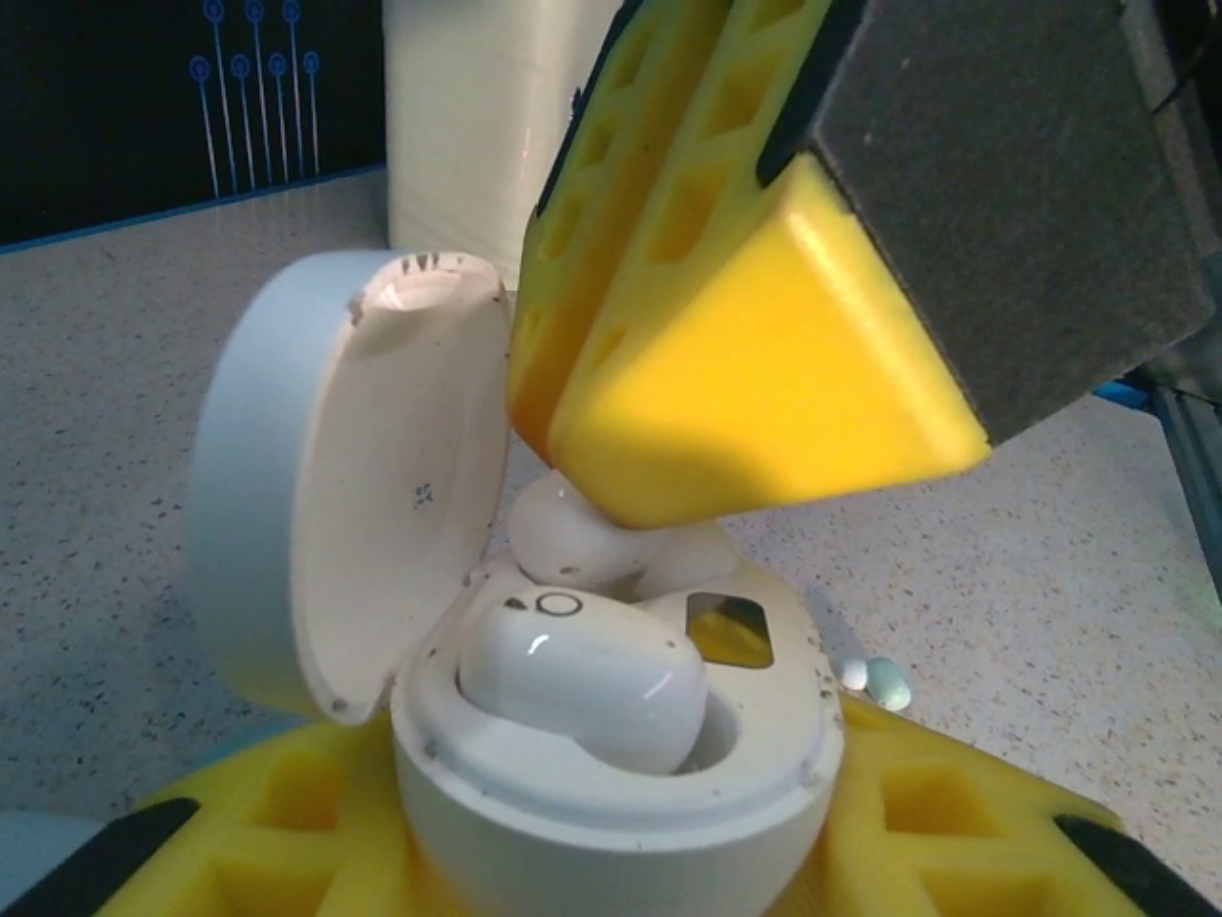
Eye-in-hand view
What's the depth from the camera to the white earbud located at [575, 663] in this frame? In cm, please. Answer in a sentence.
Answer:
The distance between the lens and the white earbud located at [575, 663] is 6 centimetres.
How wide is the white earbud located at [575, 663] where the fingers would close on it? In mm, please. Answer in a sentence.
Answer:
A grasp on the white earbud located at [575, 663] requires a jaw opening of about 12 millimetres.
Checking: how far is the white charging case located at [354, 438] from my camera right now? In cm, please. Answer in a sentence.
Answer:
In this image, the depth of the white charging case located at [354, 438] is roughly 6 centimetres.
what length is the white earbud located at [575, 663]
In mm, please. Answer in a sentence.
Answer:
The real-world length of the white earbud located at [575, 663] comes to approximately 20 millimetres.
